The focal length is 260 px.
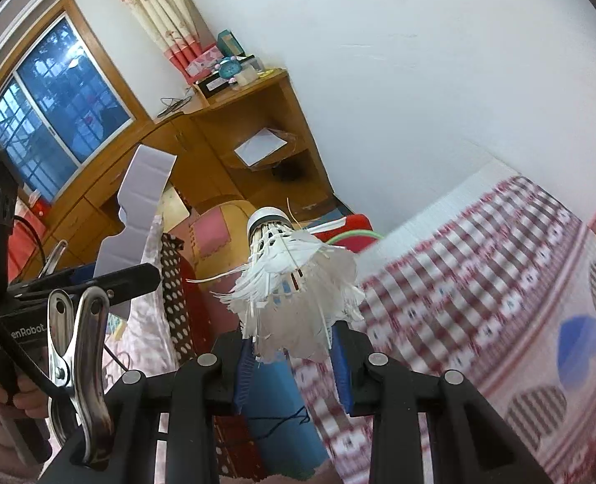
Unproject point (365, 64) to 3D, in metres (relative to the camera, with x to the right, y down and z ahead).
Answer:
(0.144, -0.377, 0.431)

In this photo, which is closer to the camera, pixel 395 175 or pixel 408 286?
pixel 408 286

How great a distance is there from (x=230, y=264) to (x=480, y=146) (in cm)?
135.0

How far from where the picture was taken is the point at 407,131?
46.7 cm

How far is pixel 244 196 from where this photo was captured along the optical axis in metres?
1.564

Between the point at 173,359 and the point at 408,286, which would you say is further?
the point at 173,359

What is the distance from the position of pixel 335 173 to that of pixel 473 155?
0.772 metres

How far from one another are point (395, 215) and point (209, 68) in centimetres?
120.7

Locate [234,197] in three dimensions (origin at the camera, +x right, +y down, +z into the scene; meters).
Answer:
(-0.457, -0.325, 1.801)

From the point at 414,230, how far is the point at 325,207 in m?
1.109

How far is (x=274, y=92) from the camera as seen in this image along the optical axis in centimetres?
95.6

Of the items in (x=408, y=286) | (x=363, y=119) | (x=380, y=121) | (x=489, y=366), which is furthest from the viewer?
(x=363, y=119)

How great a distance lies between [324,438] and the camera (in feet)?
0.570

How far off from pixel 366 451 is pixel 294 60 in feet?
3.101

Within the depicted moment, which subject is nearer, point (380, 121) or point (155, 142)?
point (380, 121)

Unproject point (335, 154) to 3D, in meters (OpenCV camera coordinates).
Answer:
(0.147, -0.340, 0.945)

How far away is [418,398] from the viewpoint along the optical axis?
61mm

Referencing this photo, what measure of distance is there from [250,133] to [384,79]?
3.327ft

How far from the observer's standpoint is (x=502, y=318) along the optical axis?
0.173 meters

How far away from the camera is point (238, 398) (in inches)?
2.64

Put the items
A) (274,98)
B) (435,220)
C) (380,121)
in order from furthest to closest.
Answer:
(274,98), (380,121), (435,220)

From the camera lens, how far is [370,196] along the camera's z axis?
87.8 centimetres

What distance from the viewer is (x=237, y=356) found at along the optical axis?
8.2cm
